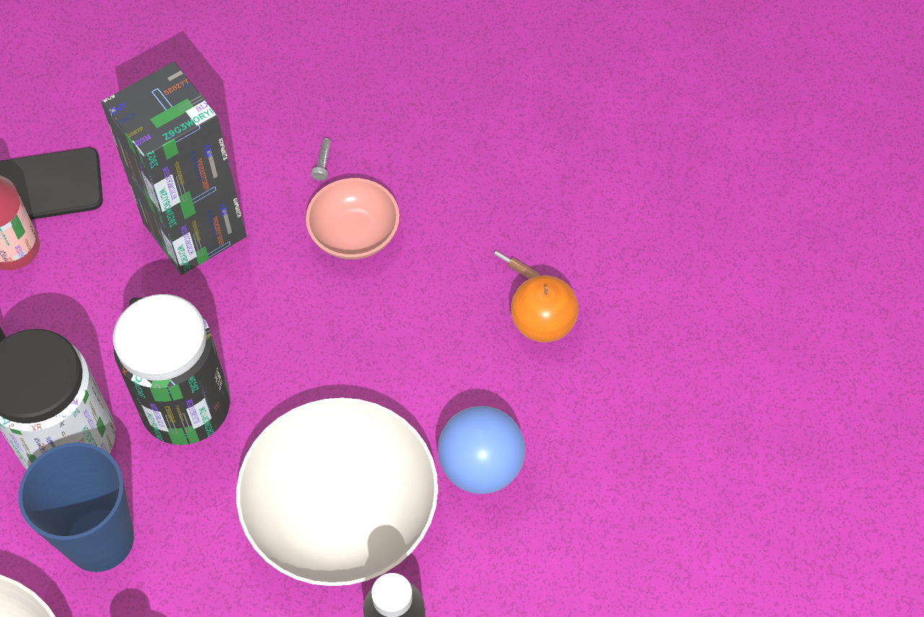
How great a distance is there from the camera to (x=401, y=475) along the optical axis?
131.0 cm

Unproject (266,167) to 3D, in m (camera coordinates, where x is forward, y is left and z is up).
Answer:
(1.478, 0.187, 0.135)

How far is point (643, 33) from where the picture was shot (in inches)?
61.17

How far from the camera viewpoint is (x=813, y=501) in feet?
4.299

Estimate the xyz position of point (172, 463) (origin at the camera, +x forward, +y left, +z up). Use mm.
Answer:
(1330, 249, -133)

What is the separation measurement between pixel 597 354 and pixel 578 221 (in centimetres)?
14.0

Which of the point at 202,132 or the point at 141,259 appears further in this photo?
the point at 141,259

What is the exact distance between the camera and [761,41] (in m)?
1.548

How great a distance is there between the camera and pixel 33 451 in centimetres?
125.7

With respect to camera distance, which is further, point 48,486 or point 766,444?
point 766,444

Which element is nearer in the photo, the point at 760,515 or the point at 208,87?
the point at 760,515

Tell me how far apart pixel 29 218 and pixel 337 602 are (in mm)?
456

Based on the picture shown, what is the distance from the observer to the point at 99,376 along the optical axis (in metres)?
1.371

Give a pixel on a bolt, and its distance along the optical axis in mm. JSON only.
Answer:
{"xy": [320, 169], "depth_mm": 1458}

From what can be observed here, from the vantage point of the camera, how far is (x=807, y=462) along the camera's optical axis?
4.357ft

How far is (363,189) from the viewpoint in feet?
4.745

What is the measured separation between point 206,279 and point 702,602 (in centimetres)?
53.0

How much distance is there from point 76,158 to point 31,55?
14.5cm
